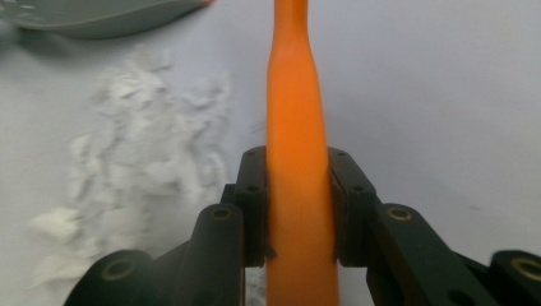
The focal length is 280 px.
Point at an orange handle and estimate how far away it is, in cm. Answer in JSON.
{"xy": [301, 269], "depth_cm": 7.6}
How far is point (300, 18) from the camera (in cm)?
9.9
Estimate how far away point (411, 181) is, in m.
0.158
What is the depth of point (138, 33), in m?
0.230
